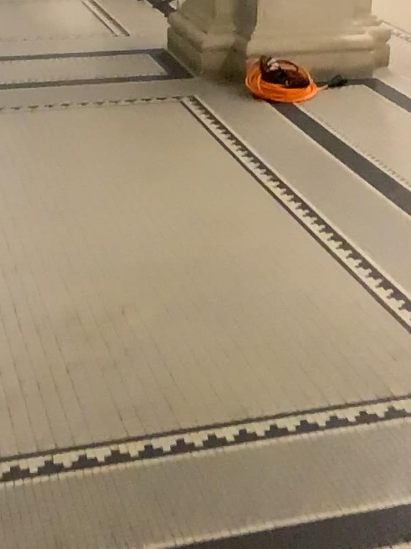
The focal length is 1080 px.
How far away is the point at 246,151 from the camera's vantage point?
4650mm

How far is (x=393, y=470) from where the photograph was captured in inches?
98.8

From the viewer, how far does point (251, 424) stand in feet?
8.79

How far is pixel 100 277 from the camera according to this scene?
345cm

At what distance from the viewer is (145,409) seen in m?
2.74

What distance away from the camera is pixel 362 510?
7.72ft

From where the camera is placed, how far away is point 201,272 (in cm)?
350

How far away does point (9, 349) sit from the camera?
3.01 metres
